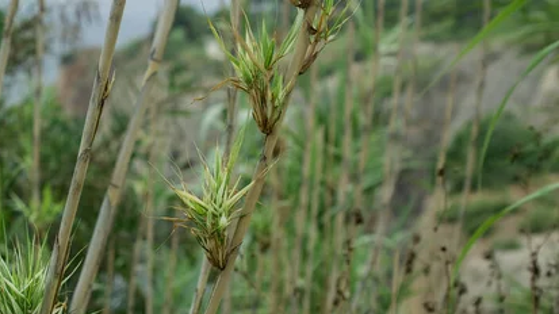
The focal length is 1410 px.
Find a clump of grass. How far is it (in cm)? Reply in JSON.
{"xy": [214, 205], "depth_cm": 169.6}
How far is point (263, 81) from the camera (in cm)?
168.6
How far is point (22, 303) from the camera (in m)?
1.734
